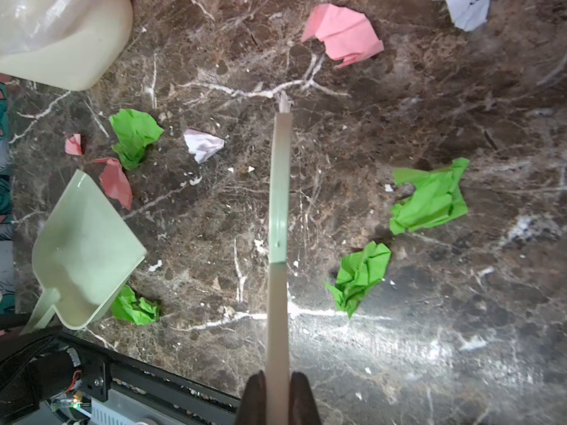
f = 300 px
does pixel [241, 115] sit closer to the lens than pixel [502, 281] does
Answer: No
Would you say pixel [177, 265] lies more than 550 millimeters from where the camera is?
Answer: No
How far away does pixel [533, 259] sit from the point where this was shot in millimeters? Use a full sentence.
Answer: Pixel [533, 259] lies at roughly 220 millimeters from the camera.
pixel [25, 226] vs pixel [199, 124], which is further away
Use a full sentence.
Answer: Of pixel [25, 226] and pixel [199, 124], the one with the larger depth is pixel [25, 226].
Give me the depth of pixel [330, 376]. I need it in millimeters. Use a full sentence.
Answer: In this image, the depth of pixel [330, 376] is roughly 292 millimeters.
Report the point-to-point distance between pixel [502, 281] and pixel [199, 124]. I need it in millimeters. Use a full sentence.
Answer: The segment joining pixel [502, 281] and pixel [199, 124] has a length of 341 millimeters.
